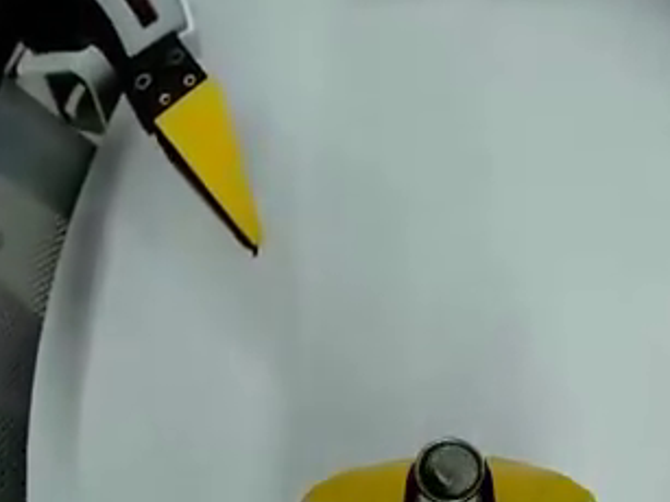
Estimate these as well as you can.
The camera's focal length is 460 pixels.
Say the depth of the spot at pixel column 265, row 97.

232 mm

Which one's nearer, the spot at pixel column 389, row 304 or the metal pin located at column 452, row 474?

the metal pin located at column 452, row 474

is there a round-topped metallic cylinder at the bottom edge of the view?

Yes, there is.

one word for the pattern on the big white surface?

Plain

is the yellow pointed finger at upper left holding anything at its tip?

No, nothing at the tip.

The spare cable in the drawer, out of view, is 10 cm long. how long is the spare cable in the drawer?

The spare cable is 10 cm long.

